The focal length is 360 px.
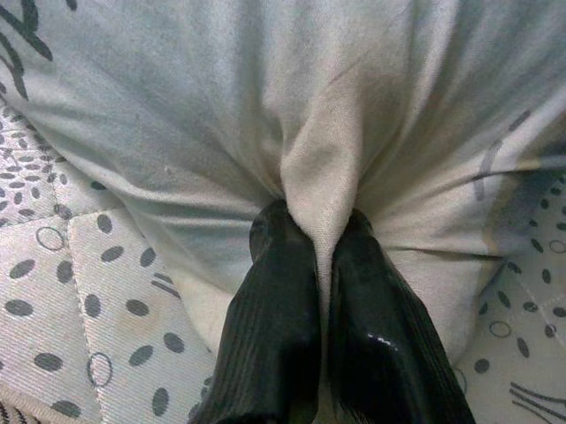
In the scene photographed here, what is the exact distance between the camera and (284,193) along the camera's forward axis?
0.280 feet

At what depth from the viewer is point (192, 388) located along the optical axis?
0.114 metres

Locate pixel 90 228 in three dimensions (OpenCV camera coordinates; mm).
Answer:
(-69, 7, 127)

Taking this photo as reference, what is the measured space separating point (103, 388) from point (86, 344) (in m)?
0.015

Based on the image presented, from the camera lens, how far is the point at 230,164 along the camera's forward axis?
0.085 m

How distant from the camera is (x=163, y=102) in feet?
0.250

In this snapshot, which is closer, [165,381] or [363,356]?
[363,356]

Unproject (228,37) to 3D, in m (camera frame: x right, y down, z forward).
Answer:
(-0.010, -0.032, 0.066)

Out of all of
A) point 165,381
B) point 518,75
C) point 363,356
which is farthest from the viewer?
point 165,381

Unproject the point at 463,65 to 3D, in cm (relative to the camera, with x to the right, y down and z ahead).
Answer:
(3.7, -3.0, 7.4)

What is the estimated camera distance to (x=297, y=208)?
0.075m

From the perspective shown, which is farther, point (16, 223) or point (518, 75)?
point (16, 223)

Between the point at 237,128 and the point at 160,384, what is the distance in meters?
0.086

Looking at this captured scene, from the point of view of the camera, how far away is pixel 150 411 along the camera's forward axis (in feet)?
0.361

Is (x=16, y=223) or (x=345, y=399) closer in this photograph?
(x=345, y=399)

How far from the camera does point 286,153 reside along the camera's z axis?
0.078m

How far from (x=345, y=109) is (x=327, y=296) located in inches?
1.42

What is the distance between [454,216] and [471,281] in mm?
22

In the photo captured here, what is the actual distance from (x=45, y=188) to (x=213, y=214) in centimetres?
7.6

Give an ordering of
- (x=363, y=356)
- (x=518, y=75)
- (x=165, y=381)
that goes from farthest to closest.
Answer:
(x=165, y=381), (x=518, y=75), (x=363, y=356)

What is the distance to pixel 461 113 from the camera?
0.272 feet

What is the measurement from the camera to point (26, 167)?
0.133 meters
